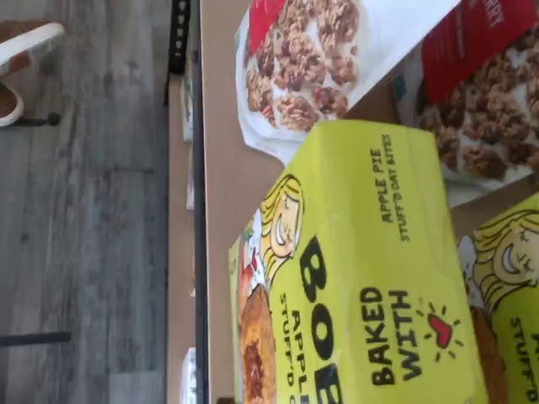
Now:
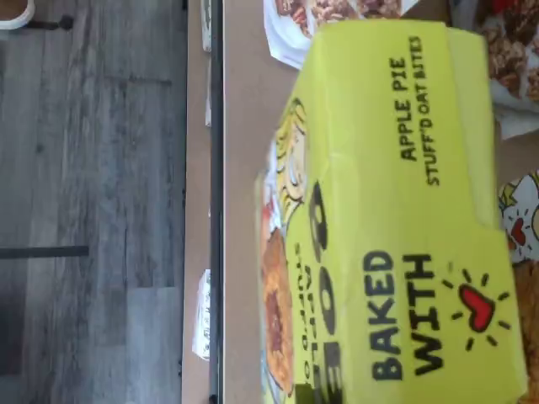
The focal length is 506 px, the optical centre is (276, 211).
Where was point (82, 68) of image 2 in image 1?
[68, 160]
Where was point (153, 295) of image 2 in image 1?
[136, 380]
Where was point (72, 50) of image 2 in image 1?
[59, 143]
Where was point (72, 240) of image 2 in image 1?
[55, 326]
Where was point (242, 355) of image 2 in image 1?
out of view
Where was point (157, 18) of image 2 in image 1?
[140, 112]
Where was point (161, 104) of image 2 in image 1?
[144, 191]
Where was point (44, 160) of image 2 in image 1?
[28, 248]
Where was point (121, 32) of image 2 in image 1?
[106, 126]
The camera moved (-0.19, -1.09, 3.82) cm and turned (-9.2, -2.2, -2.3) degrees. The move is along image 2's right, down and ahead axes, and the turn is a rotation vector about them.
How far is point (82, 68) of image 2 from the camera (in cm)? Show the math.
Same point in image 1: (68, 160)
Lens distortion: small
With the camera's turn undone = (68, 160) rotated by (9.2, 2.2, 2.3) degrees = (88, 69)
Parallax in x = 88 - 82 = 6 px, too small to triangulate
Depth by eye ≈ 102.7 cm
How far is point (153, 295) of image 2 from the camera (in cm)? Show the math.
Same point in image 1: (136, 380)
Lens distortion: small
With the camera's turn undone = (136, 380) rotated by (9.2, 2.2, 2.3) degrees = (157, 287)
Parallax in y = 287 - 295 = -8 px, too small to triangulate
Depth by eye ≈ 95.0 cm
